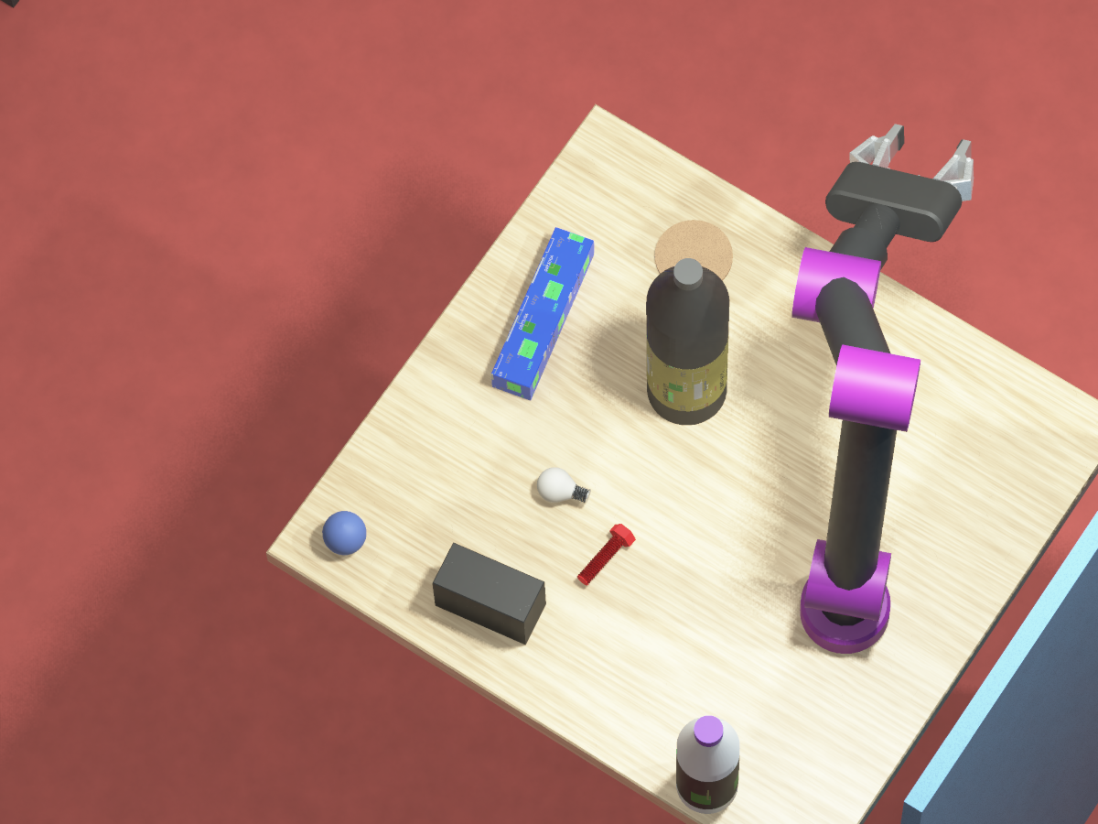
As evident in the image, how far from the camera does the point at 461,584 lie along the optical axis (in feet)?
16.533

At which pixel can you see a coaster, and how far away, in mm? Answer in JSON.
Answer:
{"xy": [694, 245], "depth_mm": 5259}

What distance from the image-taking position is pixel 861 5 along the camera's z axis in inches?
250.28

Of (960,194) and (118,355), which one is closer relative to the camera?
(960,194)

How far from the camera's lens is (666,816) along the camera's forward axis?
5925 mm

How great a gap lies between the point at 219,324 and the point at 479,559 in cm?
123.3

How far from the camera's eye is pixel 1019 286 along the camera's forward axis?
619.3 centimetres

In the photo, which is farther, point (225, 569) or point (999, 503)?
point (225, 569)

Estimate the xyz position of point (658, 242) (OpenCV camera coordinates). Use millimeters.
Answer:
(121, -189, 5262)

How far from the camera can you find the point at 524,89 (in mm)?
6320

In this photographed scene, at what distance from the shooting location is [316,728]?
5.980 m

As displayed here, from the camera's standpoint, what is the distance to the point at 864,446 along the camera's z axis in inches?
187.01

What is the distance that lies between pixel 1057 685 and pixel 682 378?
0.526 meters

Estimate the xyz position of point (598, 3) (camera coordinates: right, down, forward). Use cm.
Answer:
(6.7, -54.9, 636.8)

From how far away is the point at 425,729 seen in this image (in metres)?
5.976

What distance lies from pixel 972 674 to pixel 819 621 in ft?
3.195

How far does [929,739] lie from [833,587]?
40.58 inches

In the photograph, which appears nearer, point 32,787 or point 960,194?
point 960,194

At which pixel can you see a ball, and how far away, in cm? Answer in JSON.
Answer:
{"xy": [344, 533], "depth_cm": 509.1}
